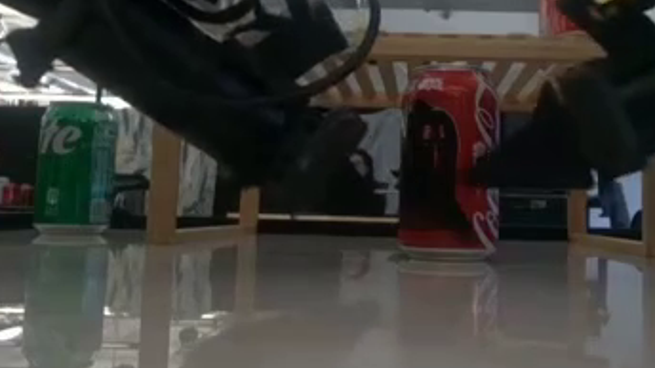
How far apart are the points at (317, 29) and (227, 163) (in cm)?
9.2
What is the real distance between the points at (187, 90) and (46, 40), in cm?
6.8
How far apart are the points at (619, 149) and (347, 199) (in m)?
0.174
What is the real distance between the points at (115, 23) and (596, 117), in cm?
23.5
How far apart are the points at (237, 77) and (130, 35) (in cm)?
5.8
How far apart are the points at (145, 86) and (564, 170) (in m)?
0.220
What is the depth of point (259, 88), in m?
0.352
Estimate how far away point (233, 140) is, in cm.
34.6
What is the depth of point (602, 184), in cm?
28.6
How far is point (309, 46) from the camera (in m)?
0.362
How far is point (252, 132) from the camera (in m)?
0.348
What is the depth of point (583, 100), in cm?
28.4
